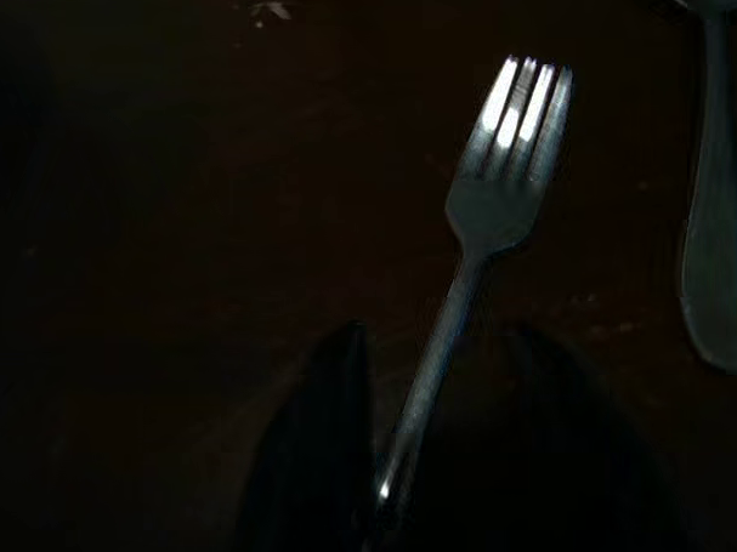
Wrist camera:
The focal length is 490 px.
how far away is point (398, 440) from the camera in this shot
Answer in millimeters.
98 millimeters.
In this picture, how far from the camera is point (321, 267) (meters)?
0.122 meters.
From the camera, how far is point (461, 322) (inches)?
4.2 inches.
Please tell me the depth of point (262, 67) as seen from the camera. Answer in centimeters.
15.1 centimeters.
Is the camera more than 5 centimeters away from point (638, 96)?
Yes.
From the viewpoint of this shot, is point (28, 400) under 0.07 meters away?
No.
